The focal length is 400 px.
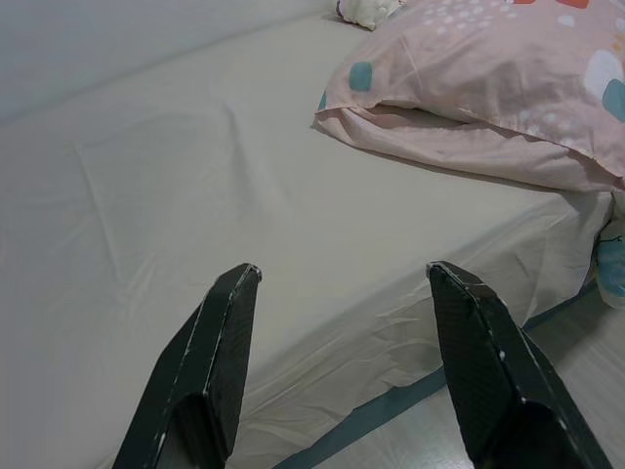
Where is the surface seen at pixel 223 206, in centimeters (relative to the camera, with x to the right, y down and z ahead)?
(-13.0, -3.7, 55.3)

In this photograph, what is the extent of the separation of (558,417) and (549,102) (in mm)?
516

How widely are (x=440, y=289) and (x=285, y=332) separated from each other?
339mm

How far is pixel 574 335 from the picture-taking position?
82.0 cm

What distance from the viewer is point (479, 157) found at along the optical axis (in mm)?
505

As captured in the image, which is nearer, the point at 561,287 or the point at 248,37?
the point at 561,287

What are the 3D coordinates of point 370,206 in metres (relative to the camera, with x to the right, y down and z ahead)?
(0.073, -0.034, 0.505)

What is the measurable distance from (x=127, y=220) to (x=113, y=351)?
0.699 ft

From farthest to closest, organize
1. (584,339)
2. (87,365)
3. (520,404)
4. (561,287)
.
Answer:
1. (584,339)
2. (561,287)
3. (87,365)
4. (520,404)

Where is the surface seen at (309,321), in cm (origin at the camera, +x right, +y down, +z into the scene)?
(-0.6, 9.8, 42.7)

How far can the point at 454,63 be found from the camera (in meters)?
0.510

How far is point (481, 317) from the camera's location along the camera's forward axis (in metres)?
0.080

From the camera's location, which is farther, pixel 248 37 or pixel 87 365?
pixel 248 37

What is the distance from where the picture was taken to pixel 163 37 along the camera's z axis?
2.967 ft

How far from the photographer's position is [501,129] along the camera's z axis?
511 mm

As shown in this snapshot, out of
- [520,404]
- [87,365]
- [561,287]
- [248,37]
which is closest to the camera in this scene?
[520,404]

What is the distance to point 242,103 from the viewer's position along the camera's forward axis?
2.381 ft

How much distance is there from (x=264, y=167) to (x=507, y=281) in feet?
1.232

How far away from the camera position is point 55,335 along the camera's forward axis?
0.479 m

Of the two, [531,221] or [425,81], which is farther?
[425,81]

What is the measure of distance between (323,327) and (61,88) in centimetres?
86.7

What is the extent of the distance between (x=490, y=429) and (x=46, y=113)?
3.455 ft

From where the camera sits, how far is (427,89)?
531mm
